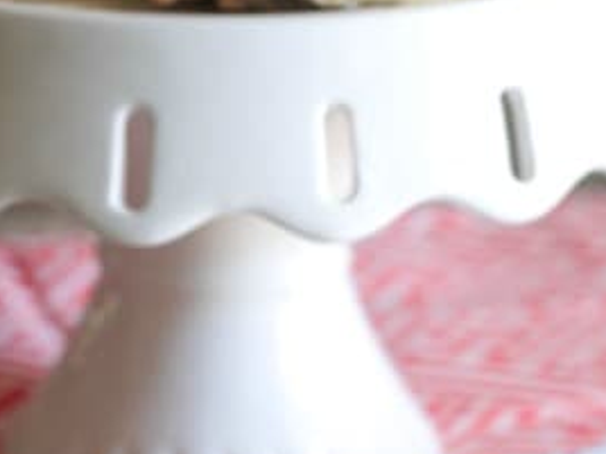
What's the z-distance of the cake stand base @ (215, 380) from the camera, in inches? No need to be exact.
roughly 38 inches
What is the Euclidean distance between the cake stand base @ (215, 380) and the white cake stand @ (222, 161), in inches? No need to be exact.
roughly 4 inches
